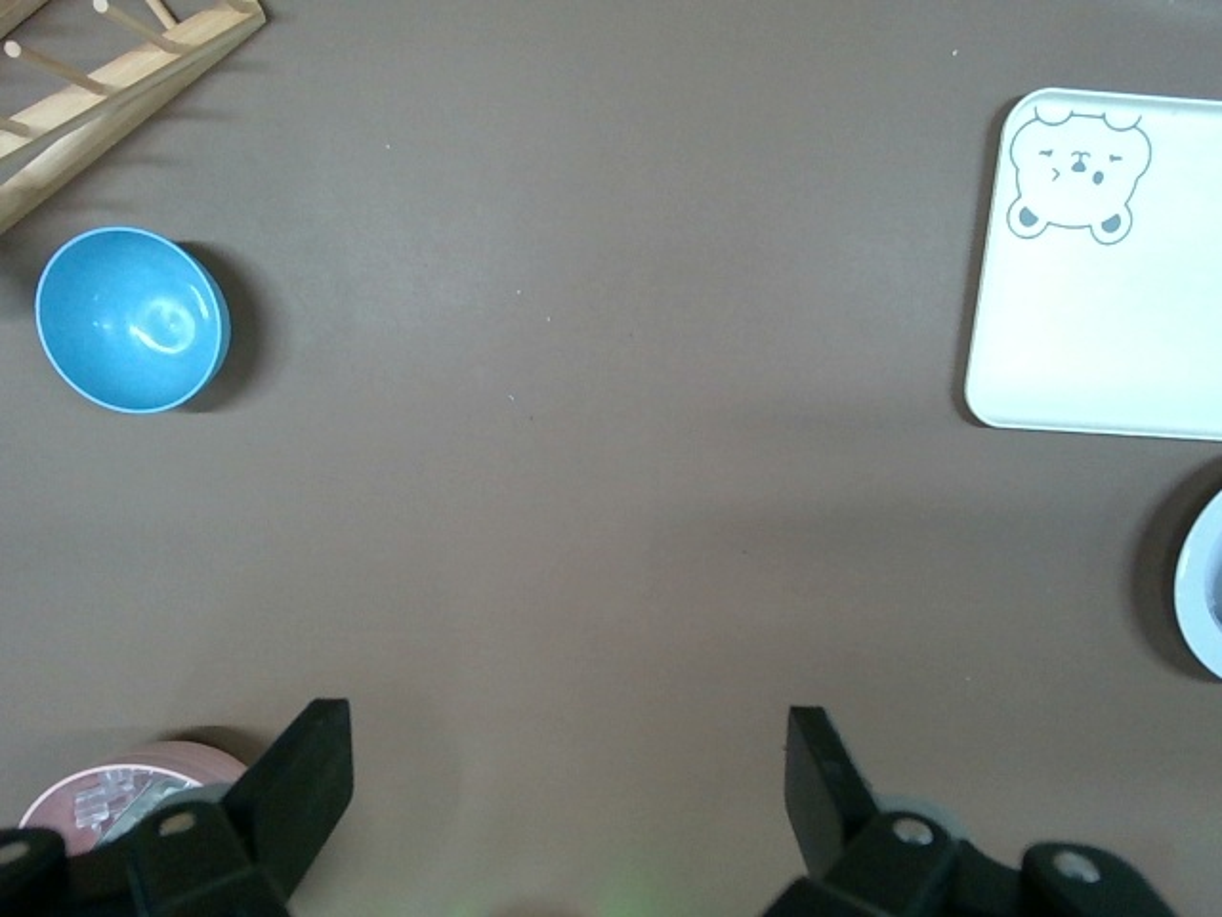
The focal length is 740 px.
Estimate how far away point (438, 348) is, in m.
0.602
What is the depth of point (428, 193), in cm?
58.1
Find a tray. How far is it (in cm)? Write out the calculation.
Pixel: (1096, 335)
Edges: (1092, 430), (1112, 95)
Size in the image = √((1112 − 1092)² + (430 − 95)²) = 336 px
Actual size ≈ 26.9 cm
Distance = focal length × actual size ÷ size in the image = 740 × 26.9 ÷ 336 = 59.2 cm
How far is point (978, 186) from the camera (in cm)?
59.4
